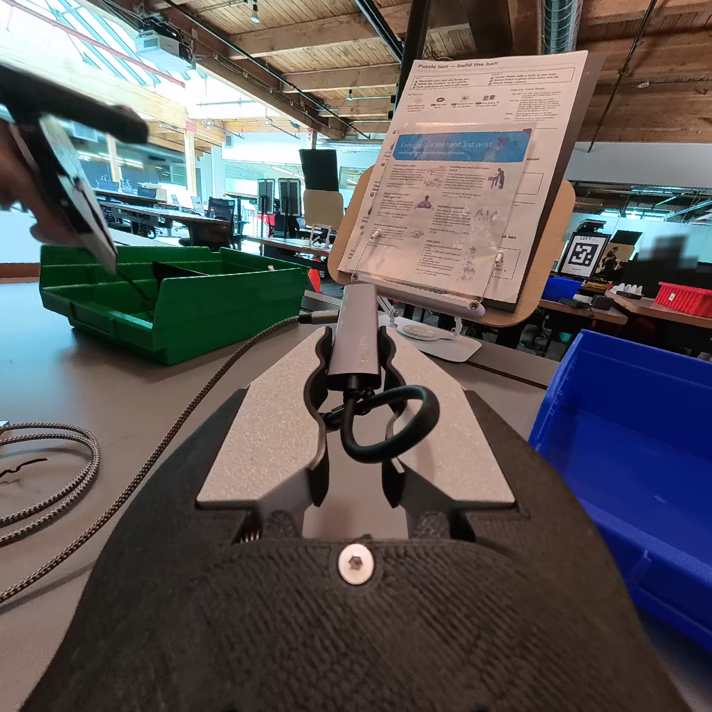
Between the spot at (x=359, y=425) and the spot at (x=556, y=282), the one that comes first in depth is the spot at (x=359, y=425).
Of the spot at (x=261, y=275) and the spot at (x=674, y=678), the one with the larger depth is the spot at (x=261, y=275).
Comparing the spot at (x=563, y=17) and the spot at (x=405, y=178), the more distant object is the spot at (x=563, y=17).
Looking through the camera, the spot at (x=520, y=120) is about 18.3 inches away.
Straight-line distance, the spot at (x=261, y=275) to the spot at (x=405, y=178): 11.8 inches.
